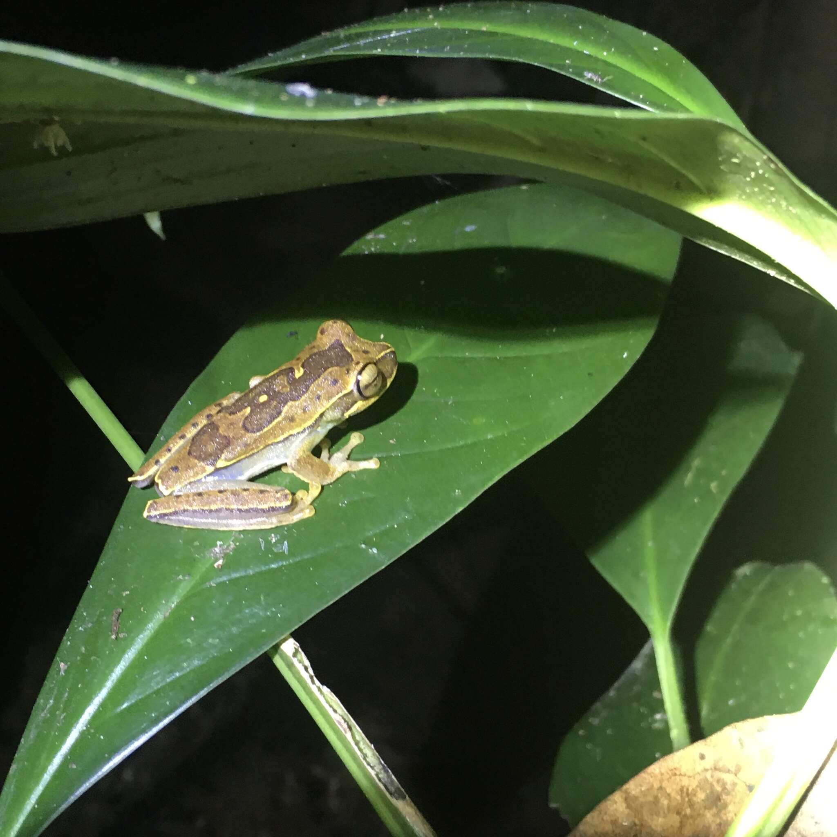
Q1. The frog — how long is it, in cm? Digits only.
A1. 4.1

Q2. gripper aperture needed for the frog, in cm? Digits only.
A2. 2.0

